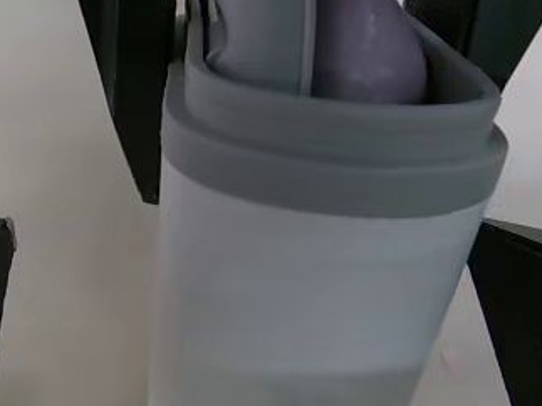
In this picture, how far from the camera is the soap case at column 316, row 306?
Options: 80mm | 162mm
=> 80mm
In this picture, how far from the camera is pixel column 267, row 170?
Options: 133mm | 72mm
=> 72mm
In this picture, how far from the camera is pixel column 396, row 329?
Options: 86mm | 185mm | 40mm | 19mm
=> 86mm
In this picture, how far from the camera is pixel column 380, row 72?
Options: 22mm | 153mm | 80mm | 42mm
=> 80mm
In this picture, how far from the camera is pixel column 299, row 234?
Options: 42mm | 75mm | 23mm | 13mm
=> 75mm
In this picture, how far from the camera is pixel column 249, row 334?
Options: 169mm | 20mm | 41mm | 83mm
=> 83mm
